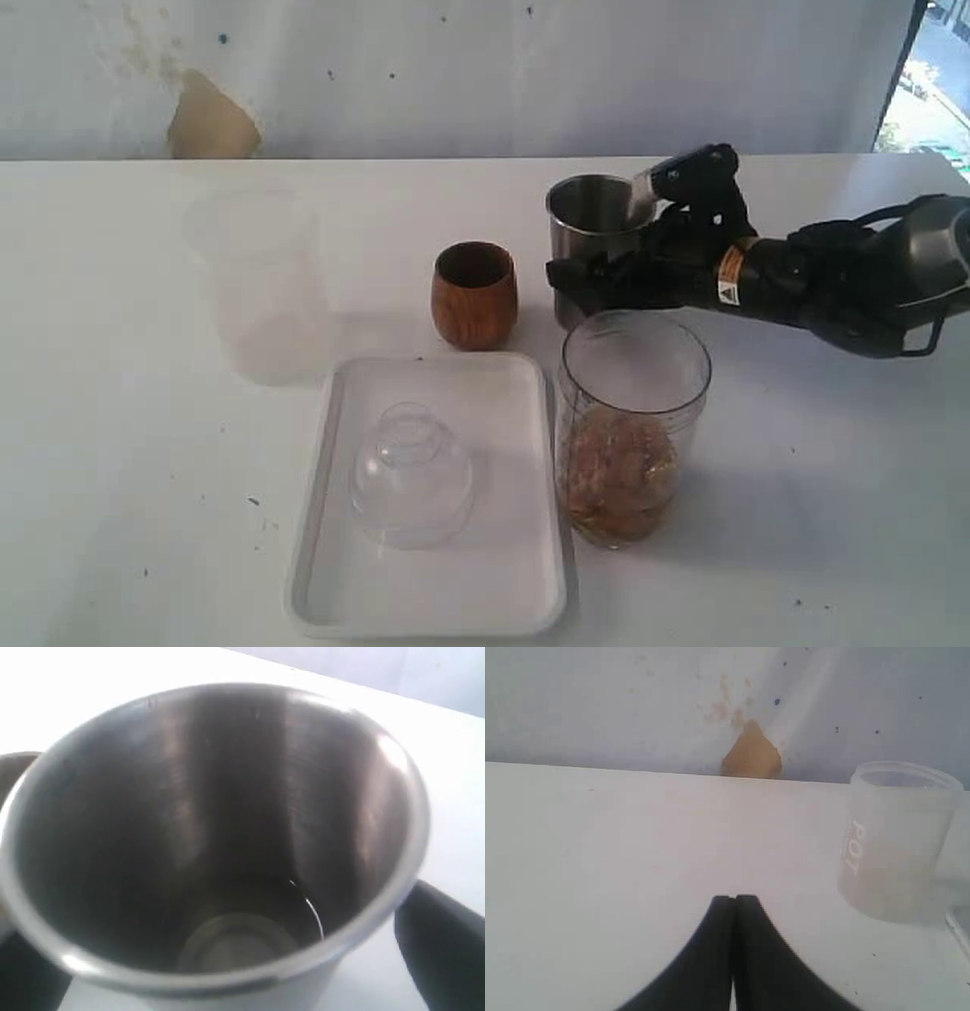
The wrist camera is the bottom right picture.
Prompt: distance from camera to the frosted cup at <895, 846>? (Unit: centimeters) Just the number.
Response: 36.2

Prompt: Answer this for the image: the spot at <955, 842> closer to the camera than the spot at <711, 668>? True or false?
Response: true

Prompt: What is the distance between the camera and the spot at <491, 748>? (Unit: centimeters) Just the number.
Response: 76.9

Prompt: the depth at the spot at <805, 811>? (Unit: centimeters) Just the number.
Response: 61.7

